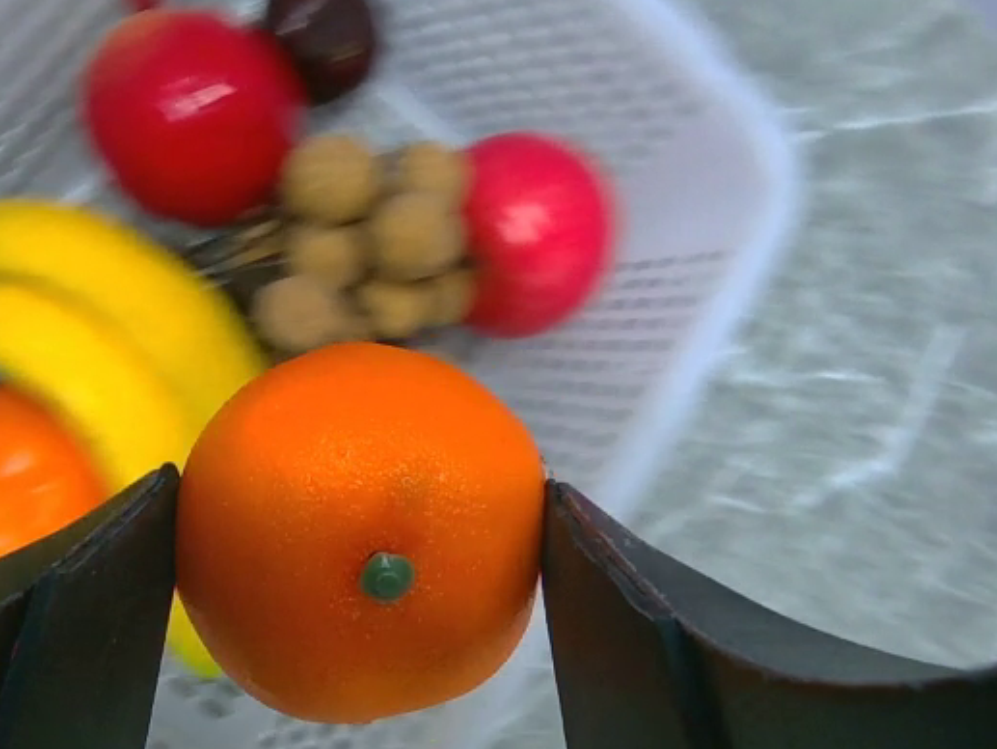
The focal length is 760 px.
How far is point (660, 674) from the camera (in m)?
0.078
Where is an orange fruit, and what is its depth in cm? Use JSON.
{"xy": [363, 491], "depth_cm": 12.2}
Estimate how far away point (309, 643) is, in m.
0.124
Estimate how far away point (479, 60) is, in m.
0.308
